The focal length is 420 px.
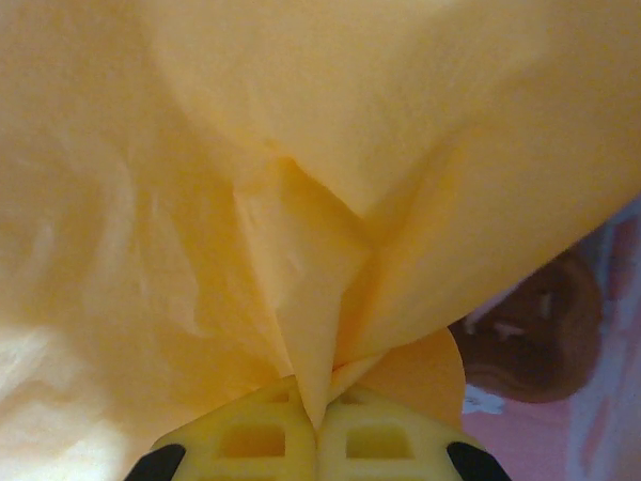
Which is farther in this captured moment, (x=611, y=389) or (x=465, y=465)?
(x=611, y=389)

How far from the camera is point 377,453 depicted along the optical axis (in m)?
0.072

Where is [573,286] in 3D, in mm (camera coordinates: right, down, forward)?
(166, 31, 278)

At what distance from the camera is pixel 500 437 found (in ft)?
1.078

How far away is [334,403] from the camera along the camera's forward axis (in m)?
0.076

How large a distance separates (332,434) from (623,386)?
299 millimetres

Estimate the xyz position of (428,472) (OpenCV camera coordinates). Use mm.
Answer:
(15, 32, 57)

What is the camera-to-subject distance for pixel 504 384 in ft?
0.945

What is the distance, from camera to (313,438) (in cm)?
6.5

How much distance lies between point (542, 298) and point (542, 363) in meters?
0.044

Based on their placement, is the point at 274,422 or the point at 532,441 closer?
the point at 274,422

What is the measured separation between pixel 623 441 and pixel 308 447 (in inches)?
12.61

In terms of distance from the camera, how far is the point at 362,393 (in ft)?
0.263

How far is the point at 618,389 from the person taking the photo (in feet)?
0.925

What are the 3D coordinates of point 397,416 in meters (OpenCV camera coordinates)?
(0.013, 0.030, 0.072)

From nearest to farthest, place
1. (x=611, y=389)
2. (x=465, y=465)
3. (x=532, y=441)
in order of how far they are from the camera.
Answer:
(x=465, y=465)
(x=611, y=389)
(x=532, y=441)

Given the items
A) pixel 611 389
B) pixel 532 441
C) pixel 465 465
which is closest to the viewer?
pixel 465 465

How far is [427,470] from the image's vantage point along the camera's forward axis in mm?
57

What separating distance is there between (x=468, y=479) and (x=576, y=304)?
26.7cm

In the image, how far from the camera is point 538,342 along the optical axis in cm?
29.2

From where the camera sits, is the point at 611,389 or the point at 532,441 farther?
the point at 532,441

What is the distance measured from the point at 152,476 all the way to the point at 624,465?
34.6 centimetres

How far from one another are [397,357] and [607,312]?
0.242 m
